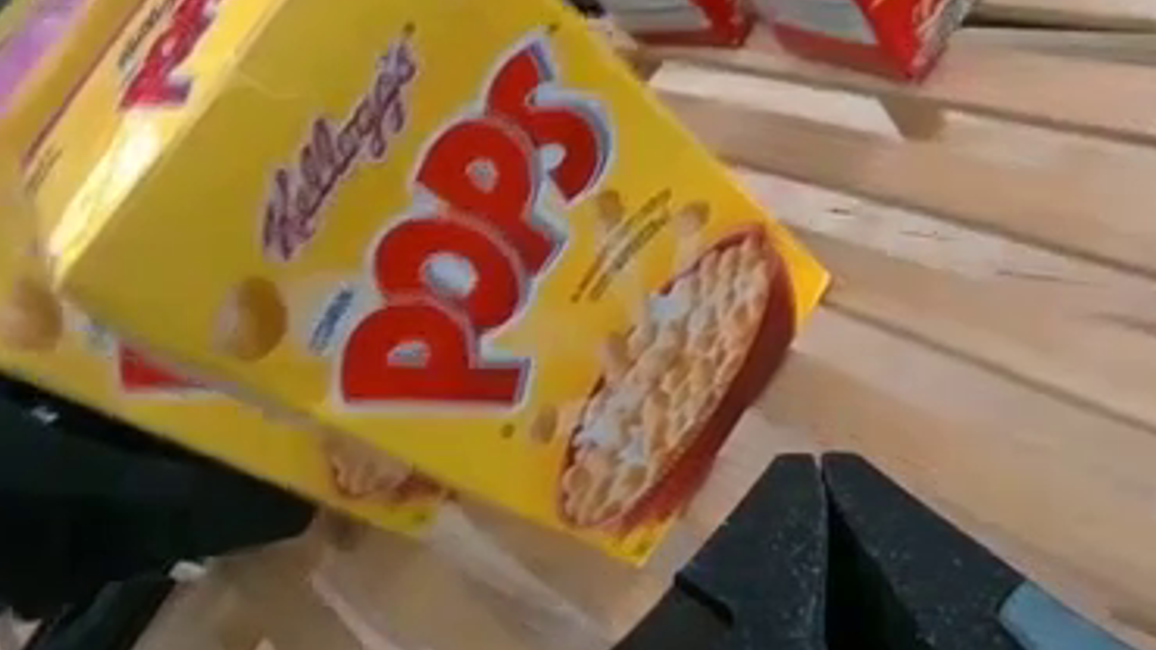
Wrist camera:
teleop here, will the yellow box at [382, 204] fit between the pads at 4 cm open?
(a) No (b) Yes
(a) No
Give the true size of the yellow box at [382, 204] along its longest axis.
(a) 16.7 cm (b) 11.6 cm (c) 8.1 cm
(b) 11.6 cm
